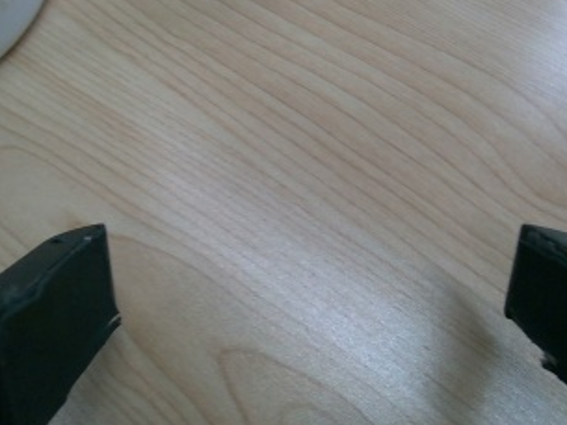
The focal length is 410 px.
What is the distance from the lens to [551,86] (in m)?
0.146

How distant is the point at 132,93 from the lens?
0.138m

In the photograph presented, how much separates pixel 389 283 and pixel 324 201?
0.099 feet

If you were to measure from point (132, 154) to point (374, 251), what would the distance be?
80 millimetres

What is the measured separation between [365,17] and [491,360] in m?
0.130

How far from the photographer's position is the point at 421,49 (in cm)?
15.3

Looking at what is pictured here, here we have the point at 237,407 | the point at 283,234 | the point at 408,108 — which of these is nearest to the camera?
the point at 237,407

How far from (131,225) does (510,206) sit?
4.43 inches

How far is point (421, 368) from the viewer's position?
0.330 feet

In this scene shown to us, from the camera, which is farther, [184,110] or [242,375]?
[184,110]

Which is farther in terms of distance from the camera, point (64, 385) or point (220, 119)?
point (220, 119)

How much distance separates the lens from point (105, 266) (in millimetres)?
80

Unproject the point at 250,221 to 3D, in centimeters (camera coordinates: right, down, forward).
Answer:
(-1.0, 0.3, 11.7)

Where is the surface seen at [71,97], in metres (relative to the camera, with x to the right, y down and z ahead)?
(-0.073, -0.040, 0.137)

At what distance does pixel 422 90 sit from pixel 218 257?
93 millimetres

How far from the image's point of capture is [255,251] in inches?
4.46

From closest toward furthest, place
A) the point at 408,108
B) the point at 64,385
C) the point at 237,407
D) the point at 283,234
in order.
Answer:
the point at 64,385, the point at 237,407, the point at 283,234, the point at 408,108

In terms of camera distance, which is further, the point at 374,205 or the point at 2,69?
the point at 2,69

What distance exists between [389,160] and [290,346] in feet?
0.214

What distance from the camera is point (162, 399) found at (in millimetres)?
95

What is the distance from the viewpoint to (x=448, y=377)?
10.0 cm

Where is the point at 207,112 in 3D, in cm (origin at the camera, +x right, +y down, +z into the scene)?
(-2.6, -3.4, 13.6)

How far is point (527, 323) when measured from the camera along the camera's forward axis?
8.1cm
